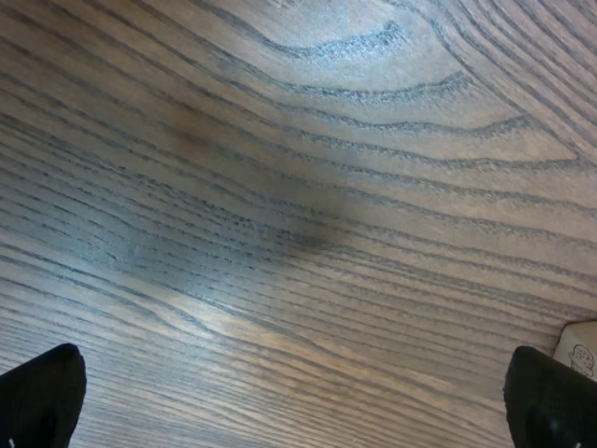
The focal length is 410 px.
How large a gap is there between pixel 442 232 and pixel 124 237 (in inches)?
4.86

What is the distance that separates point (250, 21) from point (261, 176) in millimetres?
49

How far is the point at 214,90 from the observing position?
0.128 metres

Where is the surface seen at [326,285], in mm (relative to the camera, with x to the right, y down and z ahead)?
(12, 26, 169)

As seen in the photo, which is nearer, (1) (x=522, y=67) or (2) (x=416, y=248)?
(1) (x=522, y=67)

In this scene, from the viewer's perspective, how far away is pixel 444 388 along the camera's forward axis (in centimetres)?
21.2

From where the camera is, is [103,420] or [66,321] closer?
[66,321]

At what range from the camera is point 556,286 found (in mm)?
191

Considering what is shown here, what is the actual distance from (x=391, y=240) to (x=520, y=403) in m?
0.083

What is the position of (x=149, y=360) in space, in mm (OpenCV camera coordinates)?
(-64, 59, 172)

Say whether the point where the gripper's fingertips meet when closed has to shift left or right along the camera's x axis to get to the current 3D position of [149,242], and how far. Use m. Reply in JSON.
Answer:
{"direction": "left", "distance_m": 0.052}

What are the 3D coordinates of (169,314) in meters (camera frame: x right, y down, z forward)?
(-0.052, 0.037, 0.163)

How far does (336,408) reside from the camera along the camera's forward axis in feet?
0.672

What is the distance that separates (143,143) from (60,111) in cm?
2.6

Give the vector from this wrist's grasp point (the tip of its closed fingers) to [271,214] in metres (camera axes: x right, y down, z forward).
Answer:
(-0.007, -0.037, 0.056)

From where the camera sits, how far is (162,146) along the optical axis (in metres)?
0.133

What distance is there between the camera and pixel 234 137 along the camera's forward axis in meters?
0.136

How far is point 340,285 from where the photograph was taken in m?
0.170

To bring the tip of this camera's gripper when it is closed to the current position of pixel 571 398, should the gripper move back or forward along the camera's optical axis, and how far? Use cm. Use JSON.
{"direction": "back", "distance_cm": 2.2}

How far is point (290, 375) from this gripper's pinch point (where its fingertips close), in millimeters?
101

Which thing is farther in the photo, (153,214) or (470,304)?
(470,304)

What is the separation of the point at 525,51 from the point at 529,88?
0.013 metres

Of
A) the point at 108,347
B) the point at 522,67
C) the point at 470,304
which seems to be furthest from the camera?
the point at 470,304

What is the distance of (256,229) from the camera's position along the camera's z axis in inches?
6.00

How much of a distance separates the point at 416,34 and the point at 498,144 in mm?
54

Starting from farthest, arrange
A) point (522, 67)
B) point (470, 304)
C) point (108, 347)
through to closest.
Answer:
point (470, 304), point (108, 347), point (522, 67)

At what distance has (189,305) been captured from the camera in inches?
6.41
